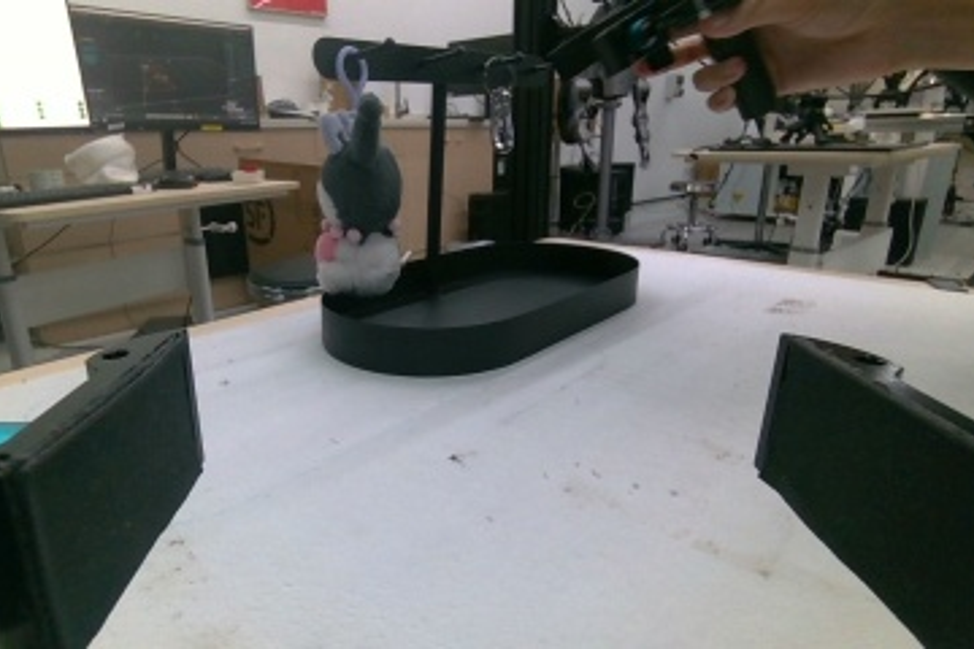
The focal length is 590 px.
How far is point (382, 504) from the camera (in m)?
0.22
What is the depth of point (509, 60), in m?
0.47
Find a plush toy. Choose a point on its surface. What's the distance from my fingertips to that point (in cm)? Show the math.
Where the fingertips would meet: pixel (473, 356), depth ≈ 11.2 cm
Plush toy: pixel (361, 182), depth ≈ 36.6 cm
Ahead = object depth − fingertip depth = 36.6 − 11.2 = 25.4 cm
Right of the fingertips ≈ -4.6 cm
Down from the fingertips ≈ -9.4 cm
Total distance = √(ahead² + right² + down²) = √(25.4² + (-4.6)² + (-9.4)²) = 27.5 cm
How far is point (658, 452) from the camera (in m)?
0.25
